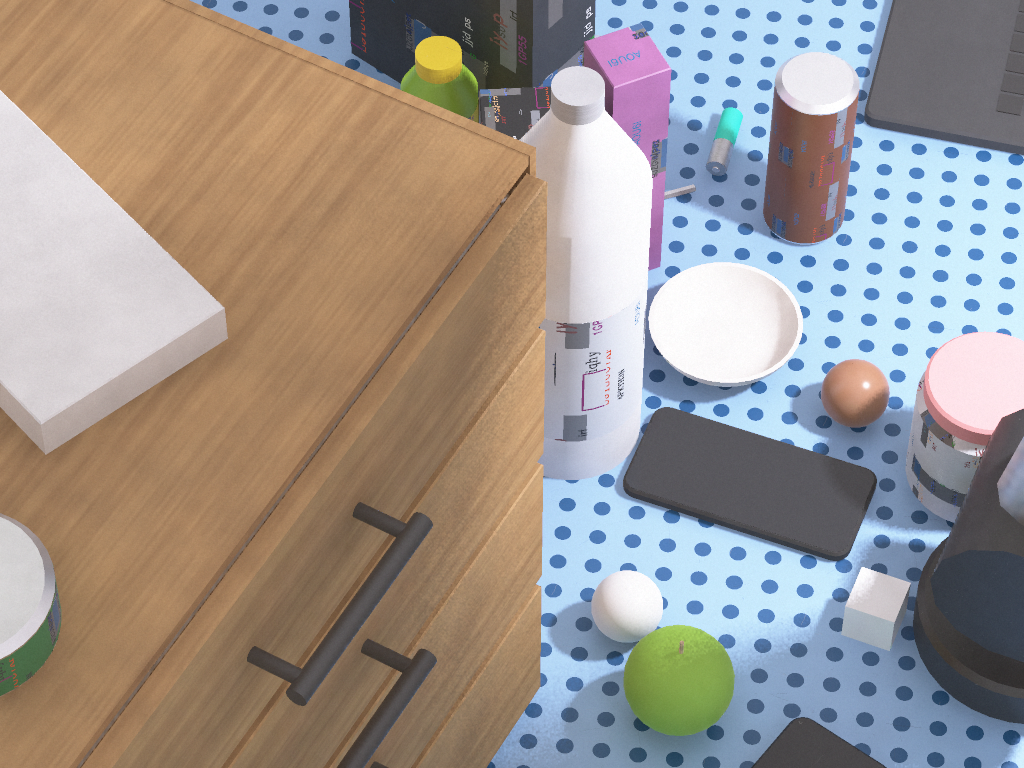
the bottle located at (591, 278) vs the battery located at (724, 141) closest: The bottle.
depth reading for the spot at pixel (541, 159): 1.93 m.
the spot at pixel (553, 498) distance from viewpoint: 2.11 m.
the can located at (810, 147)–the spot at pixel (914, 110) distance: 0.16 m.
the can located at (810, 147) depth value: 2.16 m.
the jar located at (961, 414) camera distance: 2.03 m.
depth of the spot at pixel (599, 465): 2.12 m.
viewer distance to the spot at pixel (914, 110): 2.30 m.
